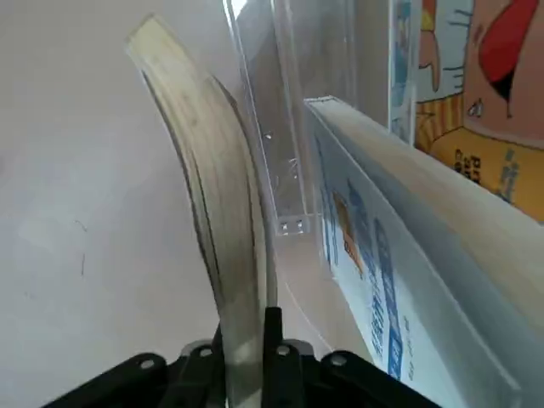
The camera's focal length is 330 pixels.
(1) What is the distance between the point at (98, 271) and the point at (59, 171), measured point to point? Report lengths in centimetres. A rough figure will do. Number only.
Solution: 17
(2) What's the as-the-crow-flies distance from the book at (217, 221) to the point at (120, 370)? Report lengths in centimetres. A rough figure will do. Number only.
Solution: 5
(3) I need to know if the point at (210, 188) is closer than 6 cm to the camera. (Y/N)
Solution: N
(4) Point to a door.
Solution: no door in view
